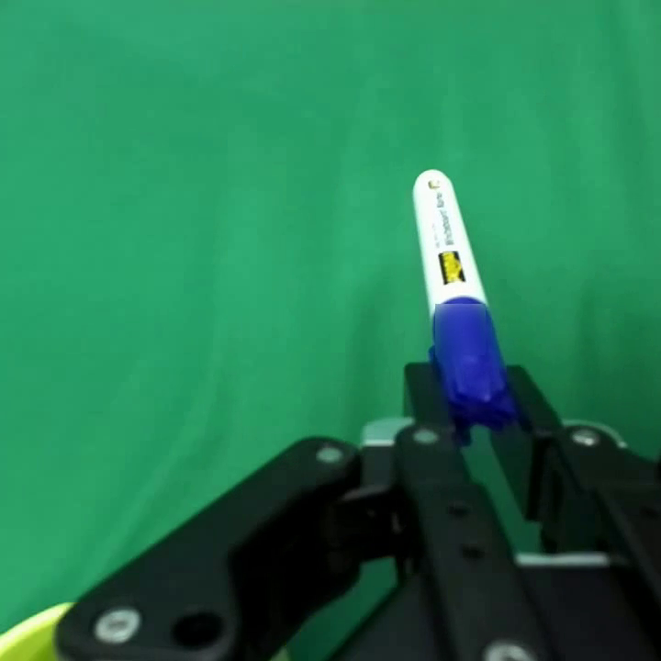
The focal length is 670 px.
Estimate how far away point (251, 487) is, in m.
0.111
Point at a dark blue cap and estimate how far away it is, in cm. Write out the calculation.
Location: (465, 352)
Endpoints: (439, 373), (500, 356)
Size in pixels = √((500 − 439)² + (373 − 356)²) = 63 px
Physical size ≈ 1.5 cm
Depth = focal length × physical size ÷ size in pixels = 670 × 1.5 ÷ 63 = 16.0 cm
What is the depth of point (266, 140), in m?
0.310
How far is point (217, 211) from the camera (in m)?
0.299
